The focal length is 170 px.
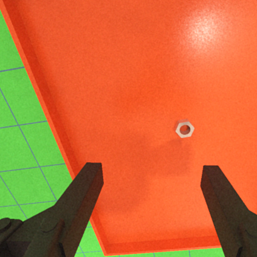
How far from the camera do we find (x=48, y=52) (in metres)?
0.128

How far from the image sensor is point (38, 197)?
0.639 ft

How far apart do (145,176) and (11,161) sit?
0.127m

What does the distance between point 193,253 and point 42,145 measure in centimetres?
20.9

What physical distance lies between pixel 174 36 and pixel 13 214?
0.792ft

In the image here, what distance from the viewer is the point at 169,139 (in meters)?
0.141

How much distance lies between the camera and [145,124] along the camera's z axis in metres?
0.139

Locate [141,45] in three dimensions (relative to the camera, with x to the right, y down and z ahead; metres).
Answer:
(0.009, -0.057, 0.116)

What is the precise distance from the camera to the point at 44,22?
0.121 m

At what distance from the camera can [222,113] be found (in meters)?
0.125

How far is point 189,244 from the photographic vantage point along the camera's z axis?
0.181 metres

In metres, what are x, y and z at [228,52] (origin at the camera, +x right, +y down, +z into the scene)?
(0.068, -0.052, 0.107)

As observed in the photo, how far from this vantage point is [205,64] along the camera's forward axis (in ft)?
0.371
